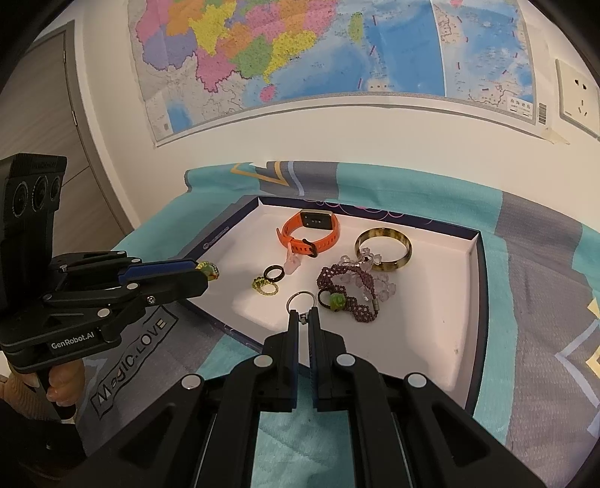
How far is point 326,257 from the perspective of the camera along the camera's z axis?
24.2 cm

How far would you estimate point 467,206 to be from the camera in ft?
0.80

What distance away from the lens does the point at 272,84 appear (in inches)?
11.56

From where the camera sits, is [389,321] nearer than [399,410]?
No

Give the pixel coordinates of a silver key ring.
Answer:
[301,300]

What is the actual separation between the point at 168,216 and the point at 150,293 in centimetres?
39.5

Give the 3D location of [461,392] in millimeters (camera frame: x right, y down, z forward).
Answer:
(107, 89, 107)

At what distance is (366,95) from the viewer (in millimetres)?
245

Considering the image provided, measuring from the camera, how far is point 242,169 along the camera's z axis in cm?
42.9

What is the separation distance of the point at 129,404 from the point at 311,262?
0.24 m

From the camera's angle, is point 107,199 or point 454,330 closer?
point 454,330

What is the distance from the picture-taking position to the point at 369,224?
25.4 centimetres

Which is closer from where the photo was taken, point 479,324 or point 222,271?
point 479,324

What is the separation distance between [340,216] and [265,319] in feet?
0.49

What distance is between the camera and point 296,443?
0.12m

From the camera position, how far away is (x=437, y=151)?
24.5cm

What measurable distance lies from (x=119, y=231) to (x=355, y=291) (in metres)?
1.47

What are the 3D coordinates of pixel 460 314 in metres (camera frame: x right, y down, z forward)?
(0.137, 0.047, 0.159)
